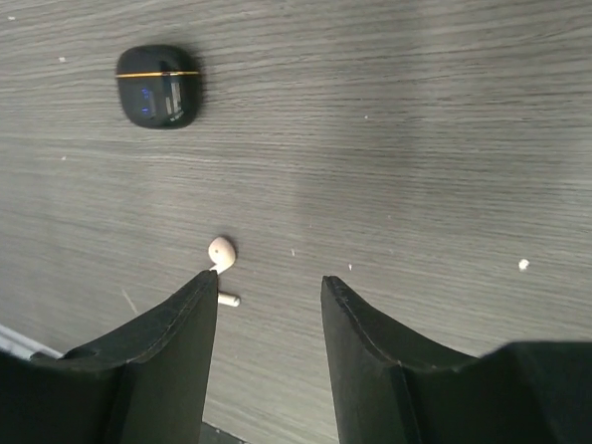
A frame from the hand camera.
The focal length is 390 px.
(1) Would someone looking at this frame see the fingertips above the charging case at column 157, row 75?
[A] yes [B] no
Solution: B
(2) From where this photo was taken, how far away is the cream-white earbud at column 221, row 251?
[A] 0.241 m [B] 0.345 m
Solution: A
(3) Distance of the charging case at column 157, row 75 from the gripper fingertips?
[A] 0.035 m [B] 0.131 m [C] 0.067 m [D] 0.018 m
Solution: B
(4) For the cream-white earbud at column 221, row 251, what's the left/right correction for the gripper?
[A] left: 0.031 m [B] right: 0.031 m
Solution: A
